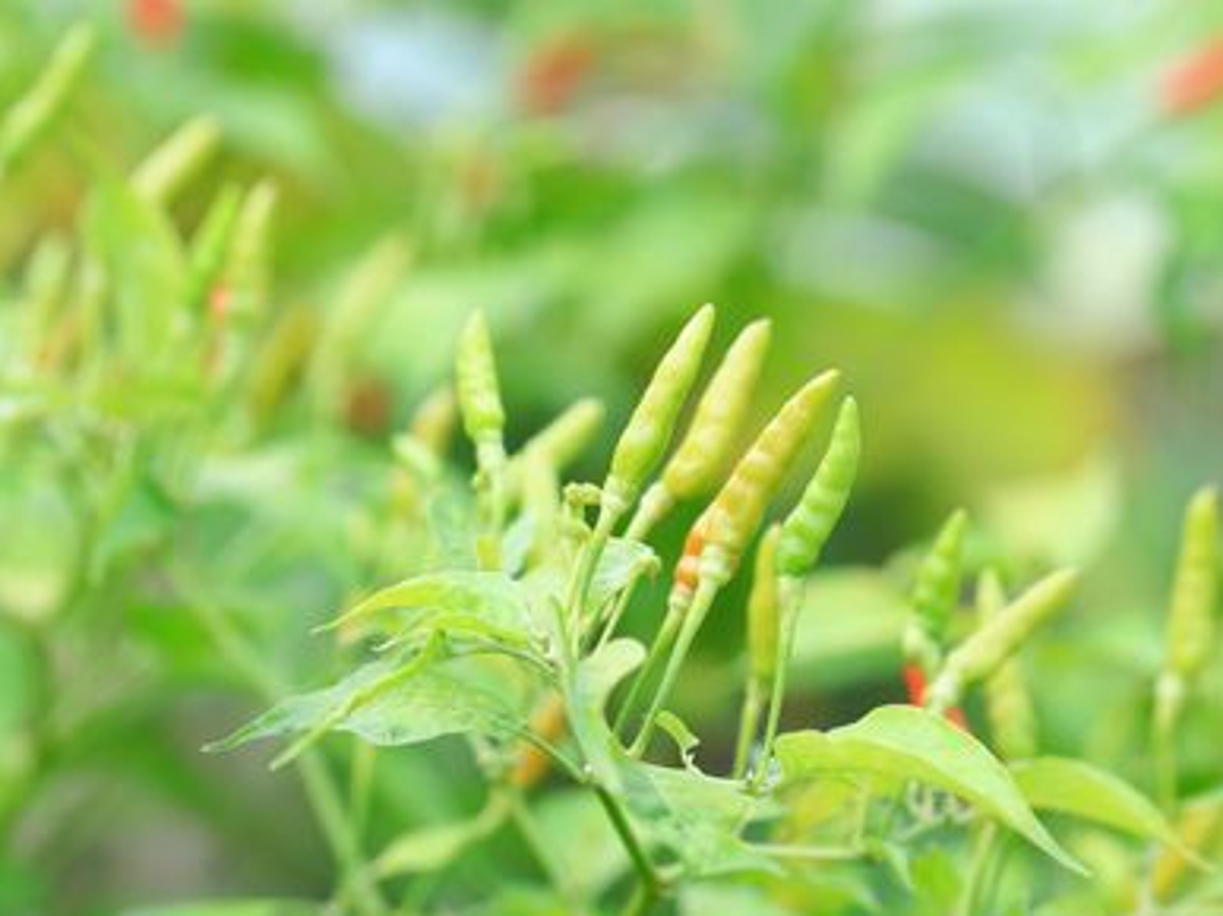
Give me the depth of the green leaf located at column 918, row 762. Report lengths in centimeters. Leave out the unit.
=> 51.3
Is the surface at column 712, row 835 further back in the scene than the plant stem located at column 308, row 762?
=> no
closer to camera: the surface at column 14, row 592 or the curved chilli pod located at column 709, row 431?
=> curved chilli pod located at column 709, row 431
